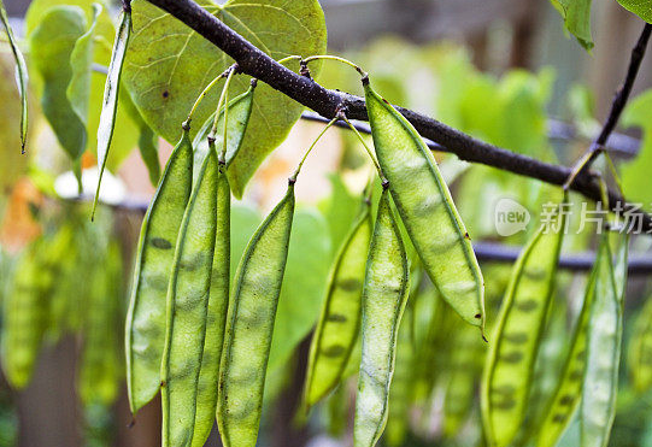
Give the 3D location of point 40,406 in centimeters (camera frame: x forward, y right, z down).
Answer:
(120, -46, 29)

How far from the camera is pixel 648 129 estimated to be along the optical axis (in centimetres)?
57

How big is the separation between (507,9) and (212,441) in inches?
53.5

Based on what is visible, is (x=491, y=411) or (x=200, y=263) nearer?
(x=200, y=263)

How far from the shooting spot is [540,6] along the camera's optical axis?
2182mm

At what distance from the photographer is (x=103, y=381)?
72 cm

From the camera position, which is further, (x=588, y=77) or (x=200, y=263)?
(x=588, y=77)

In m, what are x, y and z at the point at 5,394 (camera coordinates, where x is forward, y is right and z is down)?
(1.96, -0.84, 0.45)

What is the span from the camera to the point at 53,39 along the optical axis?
0.38 meters

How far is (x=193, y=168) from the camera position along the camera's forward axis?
292mm

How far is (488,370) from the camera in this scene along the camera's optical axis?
1.40 feet

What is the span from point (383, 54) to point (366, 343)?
4.34 feet

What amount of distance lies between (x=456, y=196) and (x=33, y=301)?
127 centimetres

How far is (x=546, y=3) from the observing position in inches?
85.2

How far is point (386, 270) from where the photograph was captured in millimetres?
288

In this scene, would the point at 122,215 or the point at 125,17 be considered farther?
the point at 122,215

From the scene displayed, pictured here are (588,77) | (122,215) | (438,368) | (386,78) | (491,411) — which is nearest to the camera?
(491,411)

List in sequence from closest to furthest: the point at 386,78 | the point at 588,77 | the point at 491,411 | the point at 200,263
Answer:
the point at 200,263 < the point at 491,411 < the point at 386,78 < the point at 588,77

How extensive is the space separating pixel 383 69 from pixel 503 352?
58 centimetres

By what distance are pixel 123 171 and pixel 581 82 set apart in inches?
67.4

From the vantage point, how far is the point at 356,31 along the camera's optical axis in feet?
4.98

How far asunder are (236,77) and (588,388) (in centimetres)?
23

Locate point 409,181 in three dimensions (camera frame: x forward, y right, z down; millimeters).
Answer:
(290, 31, -16)
